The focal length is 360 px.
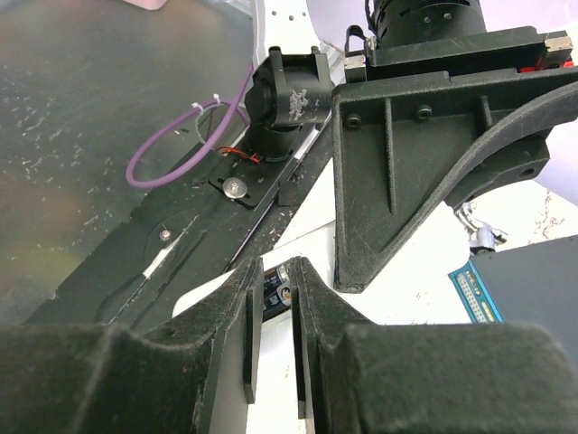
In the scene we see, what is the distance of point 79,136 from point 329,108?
0.987 feet

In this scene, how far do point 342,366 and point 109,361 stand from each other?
2.4 centimetres

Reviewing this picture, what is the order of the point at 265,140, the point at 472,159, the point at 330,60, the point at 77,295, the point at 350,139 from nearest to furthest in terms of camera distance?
the point at 472,159
the point at 350,139
the point at 77,295
the point at 265,140
the point at 330,60

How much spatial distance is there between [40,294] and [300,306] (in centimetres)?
34.0

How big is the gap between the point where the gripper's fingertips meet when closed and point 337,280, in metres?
0.026

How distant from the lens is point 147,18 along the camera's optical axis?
561 millimetres

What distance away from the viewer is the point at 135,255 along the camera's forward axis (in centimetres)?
37.1

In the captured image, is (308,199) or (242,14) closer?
(308,199)

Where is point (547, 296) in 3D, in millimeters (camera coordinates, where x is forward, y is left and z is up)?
(429, -314, -94)

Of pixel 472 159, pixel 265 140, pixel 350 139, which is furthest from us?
pixel 265 140

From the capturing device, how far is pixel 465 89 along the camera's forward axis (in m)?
0.140

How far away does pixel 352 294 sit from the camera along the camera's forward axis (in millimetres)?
146

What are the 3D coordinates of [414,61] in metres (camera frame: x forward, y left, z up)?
(0.149, -0.052, 0.066)

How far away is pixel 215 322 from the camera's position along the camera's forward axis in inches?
3.15

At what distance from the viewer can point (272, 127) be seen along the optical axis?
384mm

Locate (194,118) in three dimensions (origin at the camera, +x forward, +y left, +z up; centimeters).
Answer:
(48.0, 13.1, 13.5)

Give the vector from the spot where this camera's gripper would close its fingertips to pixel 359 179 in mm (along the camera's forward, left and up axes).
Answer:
(3, -35, 36)

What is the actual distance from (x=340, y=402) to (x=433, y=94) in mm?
133

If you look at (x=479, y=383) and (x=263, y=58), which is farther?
(x=263, y=58)

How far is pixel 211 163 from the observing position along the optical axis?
1.481ft

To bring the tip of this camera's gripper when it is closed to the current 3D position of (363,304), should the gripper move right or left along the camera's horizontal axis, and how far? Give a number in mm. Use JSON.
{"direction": "right", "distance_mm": 36}

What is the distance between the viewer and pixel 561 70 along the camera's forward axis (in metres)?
0.133

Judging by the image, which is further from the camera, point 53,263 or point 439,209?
point 53,263

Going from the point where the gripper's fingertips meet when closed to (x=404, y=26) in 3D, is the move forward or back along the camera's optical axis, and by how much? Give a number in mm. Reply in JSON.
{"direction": "forward", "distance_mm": 25}

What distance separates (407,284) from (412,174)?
0.046 metres

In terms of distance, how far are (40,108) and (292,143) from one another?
312 millimetres

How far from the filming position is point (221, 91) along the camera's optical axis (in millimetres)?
518
